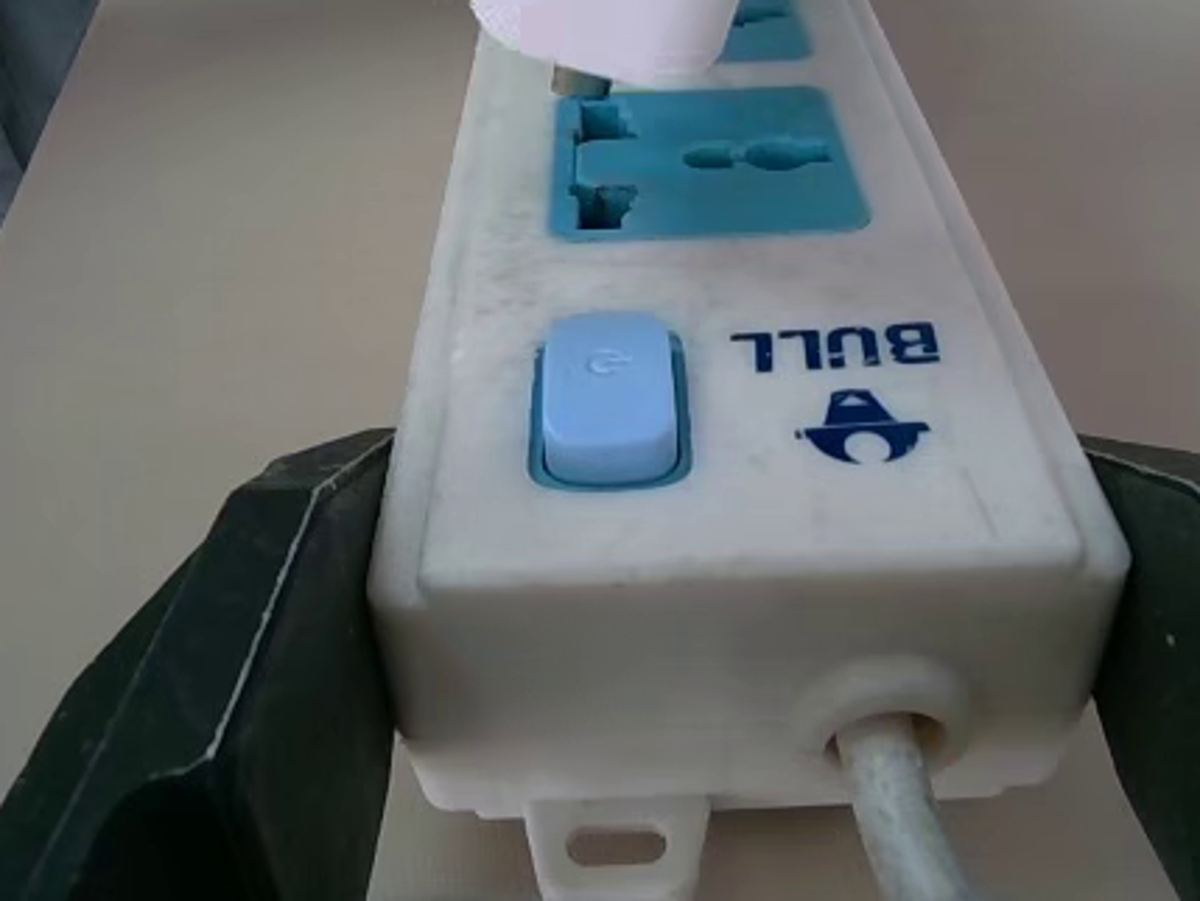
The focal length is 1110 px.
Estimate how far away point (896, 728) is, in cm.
8.4
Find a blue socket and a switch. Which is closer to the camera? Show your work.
Blue socket: pixel (711, 163), depth ≈ 12.3 cm
Switch: pixel (602, 398), depth ≈ 8.8 cm
Compare the depths: 8.8 < 12.3
Closer: switch
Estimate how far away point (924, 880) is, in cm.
7.5
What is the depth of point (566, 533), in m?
0.081
